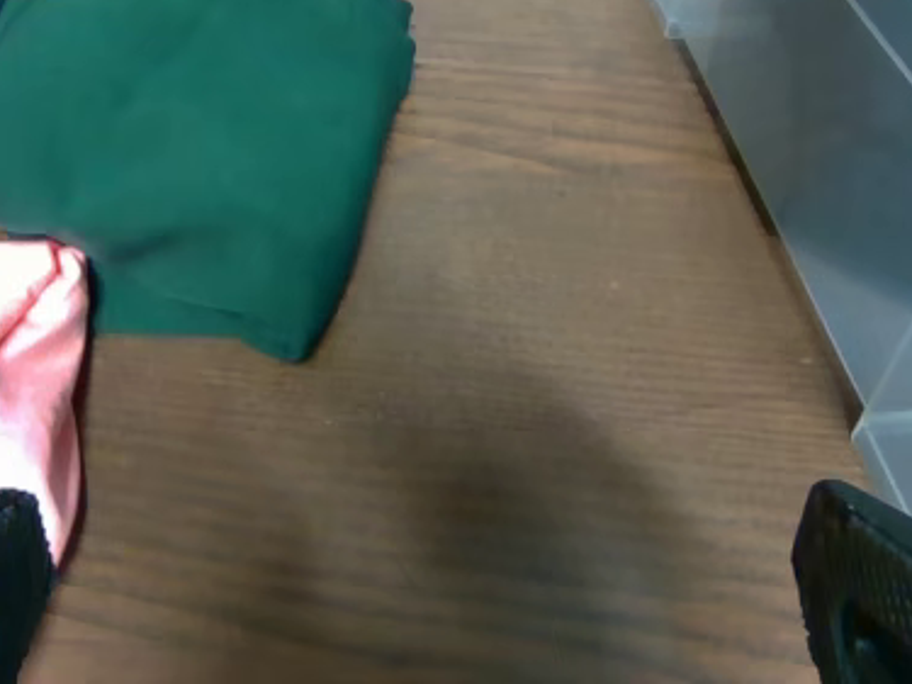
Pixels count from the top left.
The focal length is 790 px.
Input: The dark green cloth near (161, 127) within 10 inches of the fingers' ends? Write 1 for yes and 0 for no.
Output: 1
